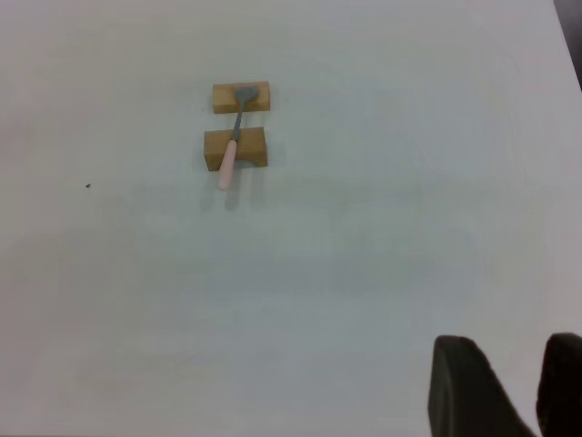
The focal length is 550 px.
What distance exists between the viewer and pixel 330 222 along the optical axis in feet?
1.733

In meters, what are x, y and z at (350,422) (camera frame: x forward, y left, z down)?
(0.442, -0.051, 0.159)

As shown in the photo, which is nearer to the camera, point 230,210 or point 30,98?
point 230,210

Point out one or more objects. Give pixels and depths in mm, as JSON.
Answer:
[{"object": "pink spoon", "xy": [229, 159], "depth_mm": 533}]

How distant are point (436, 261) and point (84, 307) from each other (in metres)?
0.319

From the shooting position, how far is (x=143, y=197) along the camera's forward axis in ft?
1.805

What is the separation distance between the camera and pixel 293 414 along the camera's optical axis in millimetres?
446

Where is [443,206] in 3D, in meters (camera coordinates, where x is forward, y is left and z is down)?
(0.532, -0.151, -0.016)

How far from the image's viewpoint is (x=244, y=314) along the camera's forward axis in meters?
0.488

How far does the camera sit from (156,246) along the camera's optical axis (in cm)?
52.3

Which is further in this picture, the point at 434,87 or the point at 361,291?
the point at 434,87

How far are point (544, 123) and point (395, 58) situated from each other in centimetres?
17.2

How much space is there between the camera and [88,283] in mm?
508

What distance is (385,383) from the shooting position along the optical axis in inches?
17.92

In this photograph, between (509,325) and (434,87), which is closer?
(509,325)

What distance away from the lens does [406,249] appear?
1.678 feet

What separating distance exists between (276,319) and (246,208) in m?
0.116

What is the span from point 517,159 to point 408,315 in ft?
0.665
